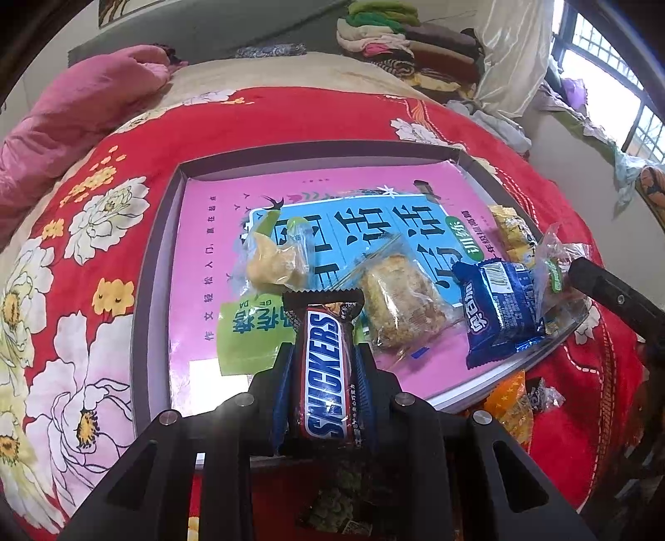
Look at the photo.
Estimate the camera's range to pixel x=263, y=165. Report lengths in centimetres. Answer: roughly 21.4 cm
Let me check the distance from pixel x=371, y=248 to pixel x=365, y=333. Report lengths in centimetres. Answer: roughly 6.9 cm
When you look at this photo, can you tell me which of the two, pixel x=176, y=94 or pixel x=371, y=248, is positioned farther away from the camera that took it? Answer: pixel x=176, y=94
Compare the depth of pixel x=422, y=104 and pixel x=197, y=222; which is closer to the camera? Answer: pixel x=197, y=222
